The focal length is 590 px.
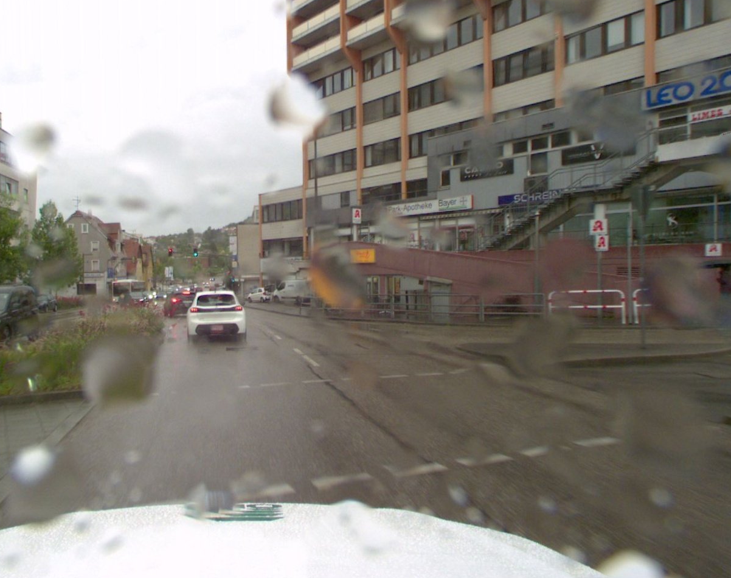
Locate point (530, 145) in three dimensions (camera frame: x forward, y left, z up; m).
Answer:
(35.98, -8.71, 7.97)

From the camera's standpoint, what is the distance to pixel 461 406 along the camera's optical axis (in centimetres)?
796

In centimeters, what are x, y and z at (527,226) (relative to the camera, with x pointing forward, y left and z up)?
(2947, -698, 283)

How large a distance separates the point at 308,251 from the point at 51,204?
31667mm

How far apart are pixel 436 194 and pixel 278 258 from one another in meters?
25.5

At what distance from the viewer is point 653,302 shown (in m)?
23.9

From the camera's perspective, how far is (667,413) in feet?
26.1

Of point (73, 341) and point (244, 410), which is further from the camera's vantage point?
point (73, 341)

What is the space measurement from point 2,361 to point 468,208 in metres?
32.9

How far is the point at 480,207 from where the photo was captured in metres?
38.0

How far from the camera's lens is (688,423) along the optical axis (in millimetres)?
7441

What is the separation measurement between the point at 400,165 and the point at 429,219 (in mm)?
10930

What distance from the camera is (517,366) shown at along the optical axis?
11902mm

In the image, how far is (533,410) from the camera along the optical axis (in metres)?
7.70

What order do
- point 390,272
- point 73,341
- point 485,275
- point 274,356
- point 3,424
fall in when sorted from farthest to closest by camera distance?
point 390,272
point 485,275
point 274,356
point 73,341
point 3,424

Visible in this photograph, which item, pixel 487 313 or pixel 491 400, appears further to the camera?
pixel 487 313

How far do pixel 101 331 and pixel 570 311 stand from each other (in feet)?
56.5

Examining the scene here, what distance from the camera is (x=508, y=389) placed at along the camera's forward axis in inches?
369

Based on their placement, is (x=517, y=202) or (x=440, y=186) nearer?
(x=517, y=202)

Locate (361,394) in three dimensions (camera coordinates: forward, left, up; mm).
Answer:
(8577, 130, -1469)

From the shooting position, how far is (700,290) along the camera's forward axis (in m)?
23.4

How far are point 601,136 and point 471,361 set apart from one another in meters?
24.4

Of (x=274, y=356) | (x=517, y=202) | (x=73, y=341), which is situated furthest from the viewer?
(x=517, y=202)
